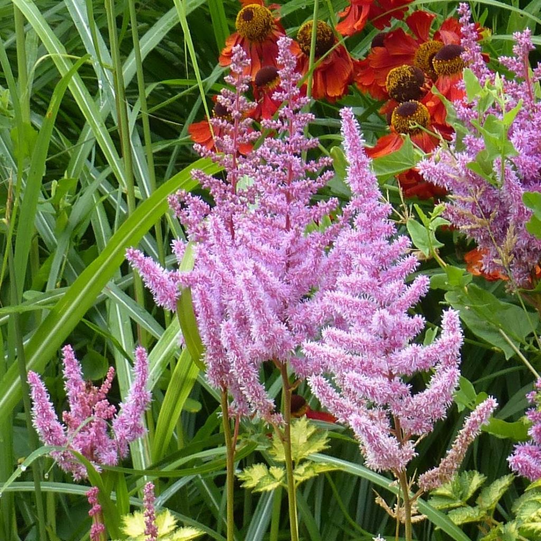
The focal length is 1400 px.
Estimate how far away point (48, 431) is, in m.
1.097
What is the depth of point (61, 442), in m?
1.100
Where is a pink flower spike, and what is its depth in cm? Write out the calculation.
Pixel: (458, 447)
Endpoints: (426, 491), (494, 399)
Span in pixels = √((494 − 426)² + (491 − 399)²) = 114 px
Actual span ≈ 8.0 cm
Depth = focal length × actual span / span in pixels = 1400 × 8.0 / 114 = 98.2 cm
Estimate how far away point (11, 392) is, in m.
1.290
